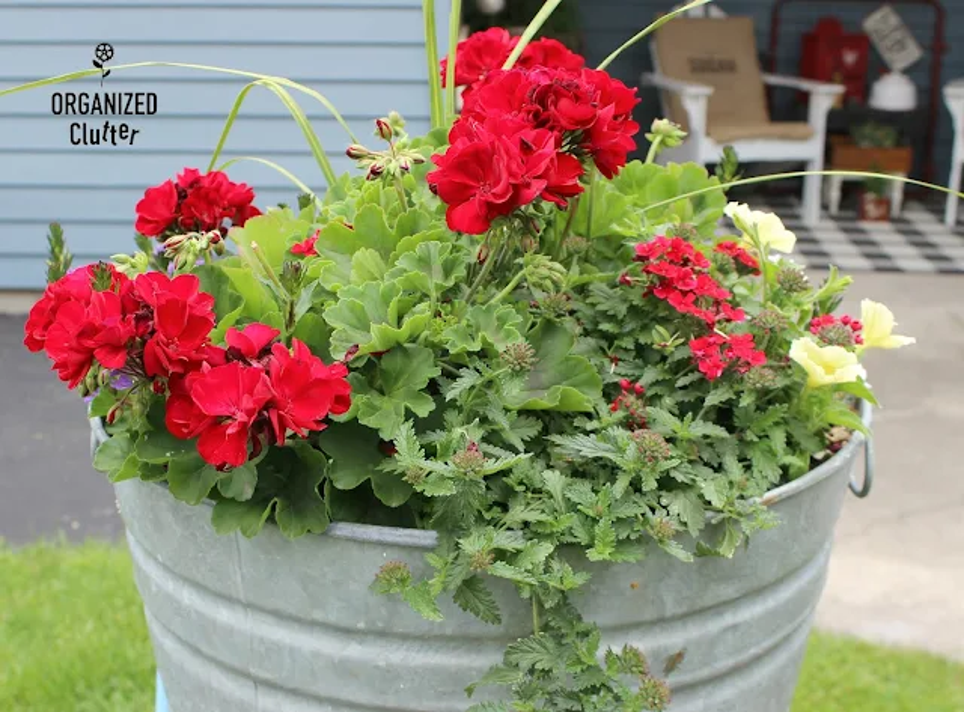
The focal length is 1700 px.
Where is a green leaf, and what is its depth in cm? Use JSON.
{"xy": [372, 319], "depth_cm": 124.7}
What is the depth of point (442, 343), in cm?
125.5
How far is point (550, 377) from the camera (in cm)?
126.1
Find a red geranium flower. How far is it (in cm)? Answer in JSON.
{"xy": [195, 203], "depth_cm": 136.8}
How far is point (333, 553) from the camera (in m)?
1.209
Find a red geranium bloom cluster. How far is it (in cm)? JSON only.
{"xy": [530, 142], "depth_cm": 120.8}
